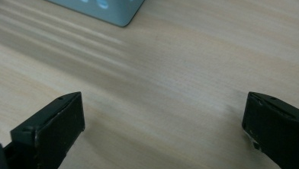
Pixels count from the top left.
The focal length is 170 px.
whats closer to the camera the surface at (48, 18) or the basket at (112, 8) The basket at (112, 8)
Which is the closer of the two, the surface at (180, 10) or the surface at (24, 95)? The surface at (24, 95)
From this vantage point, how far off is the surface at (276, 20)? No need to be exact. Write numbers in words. Twelve centimetres
